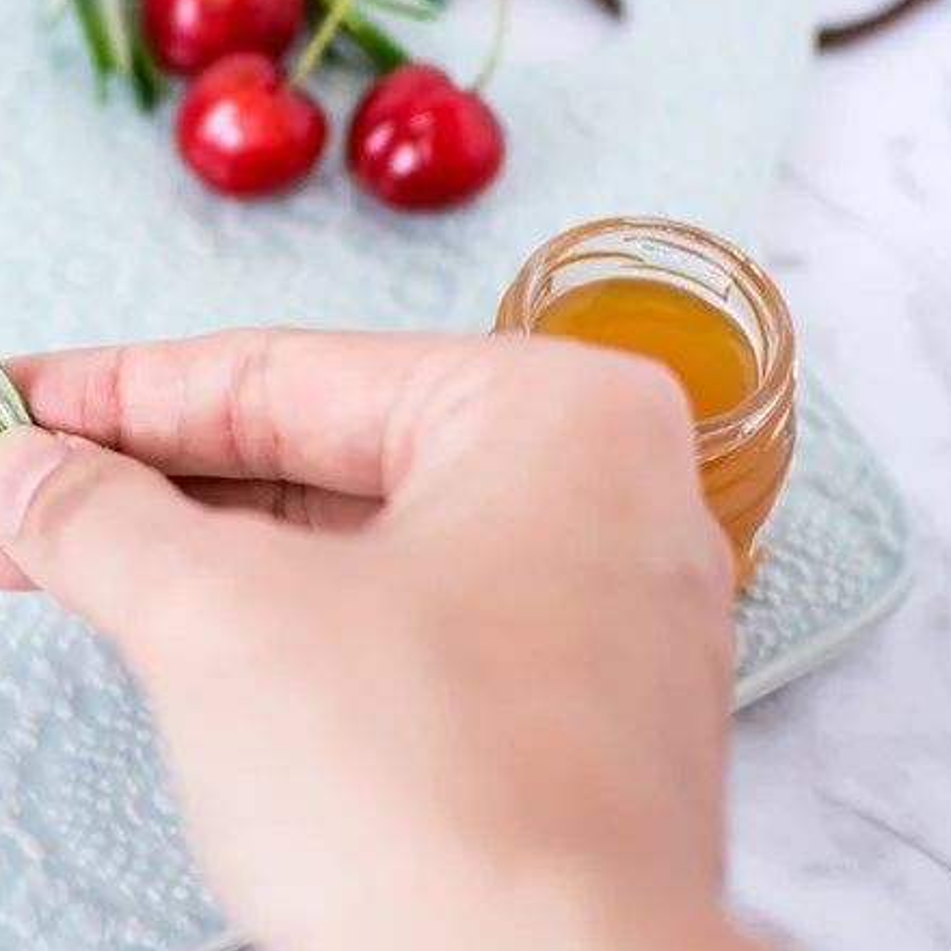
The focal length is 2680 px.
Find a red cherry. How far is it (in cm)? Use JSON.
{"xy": [217, 3], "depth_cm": 41.5}
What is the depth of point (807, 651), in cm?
37.4
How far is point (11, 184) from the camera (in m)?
0.413
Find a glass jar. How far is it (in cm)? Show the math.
Pixel: (729, 295)
Opposite edges: (595, 225), (785, 472)
Size in pixels = sqrt((785 - 595)^2 + (472 - 225)^2) = 312 px
Actual size: about 4.1 cm
Depth = focal length * actual size / size in pixels = 2680 * 4.1 / 312 = 35.2 cm
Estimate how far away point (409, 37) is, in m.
0.433
